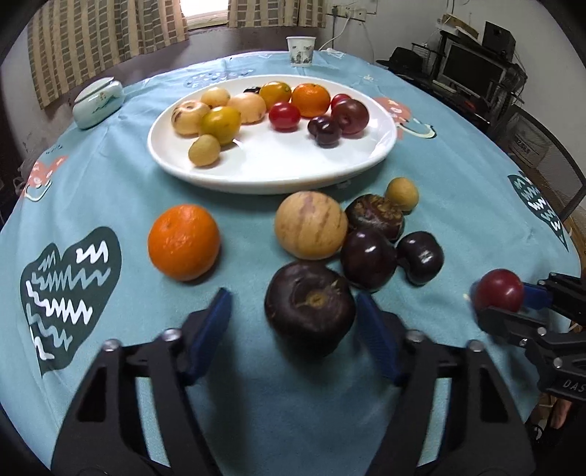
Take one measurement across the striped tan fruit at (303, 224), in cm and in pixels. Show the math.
Physical span ≈ 4.0 cm
Edge pixels: (274, 221), (346, 230)
Apparent span = √((346 − 274)² + (230 − 221)²) = 73 px
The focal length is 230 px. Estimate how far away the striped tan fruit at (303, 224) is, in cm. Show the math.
Depth = focal length × physical span / apparent span = 230 × 4.0 / 73 = 12.6 cm
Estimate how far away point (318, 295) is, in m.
0.103
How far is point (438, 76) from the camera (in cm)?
102.5
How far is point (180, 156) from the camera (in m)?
0.187
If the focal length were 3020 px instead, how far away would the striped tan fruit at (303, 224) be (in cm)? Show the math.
Depth = focal length × physical span / apparent span = 3020 × 4.0 / 73 = 165.5 cm
